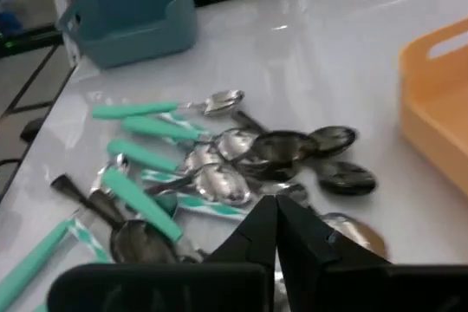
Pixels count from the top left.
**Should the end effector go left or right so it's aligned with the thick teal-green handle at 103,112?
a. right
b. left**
b

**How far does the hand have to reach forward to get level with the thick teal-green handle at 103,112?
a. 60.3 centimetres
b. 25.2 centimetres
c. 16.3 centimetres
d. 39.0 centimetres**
b

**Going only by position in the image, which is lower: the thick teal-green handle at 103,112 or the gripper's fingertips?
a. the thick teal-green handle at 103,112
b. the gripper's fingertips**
b

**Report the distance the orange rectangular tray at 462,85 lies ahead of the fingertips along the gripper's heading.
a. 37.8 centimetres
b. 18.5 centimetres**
b

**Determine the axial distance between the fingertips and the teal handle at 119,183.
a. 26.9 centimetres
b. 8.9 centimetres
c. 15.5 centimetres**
c

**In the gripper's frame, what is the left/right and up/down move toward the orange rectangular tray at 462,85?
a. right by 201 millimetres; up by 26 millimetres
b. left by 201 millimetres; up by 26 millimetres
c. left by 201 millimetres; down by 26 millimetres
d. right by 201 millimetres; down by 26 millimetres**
a

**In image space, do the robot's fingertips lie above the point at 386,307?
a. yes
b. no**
a

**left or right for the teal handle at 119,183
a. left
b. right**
a

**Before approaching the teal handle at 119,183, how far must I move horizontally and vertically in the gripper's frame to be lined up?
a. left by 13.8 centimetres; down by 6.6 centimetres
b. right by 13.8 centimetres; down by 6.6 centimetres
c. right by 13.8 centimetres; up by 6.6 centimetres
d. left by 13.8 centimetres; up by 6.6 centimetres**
a

